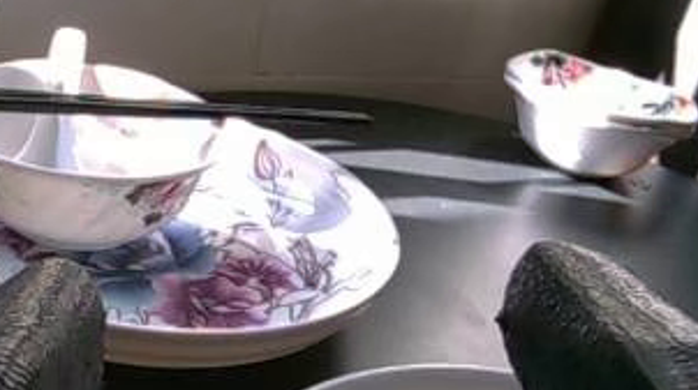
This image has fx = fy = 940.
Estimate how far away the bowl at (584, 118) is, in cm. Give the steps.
True span ≈ 10.4 cm
Endpoints: (514, 96), (668, 145)
Span in the image = √((668 - 514)² + (145 - 96)²) = 162 px
Distance = focal length × true span / span in the image = 940 × 10.4 / 162 = 60.3 cm
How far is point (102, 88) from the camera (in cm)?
45.7
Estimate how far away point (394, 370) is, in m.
0.295
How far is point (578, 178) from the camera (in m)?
0.639
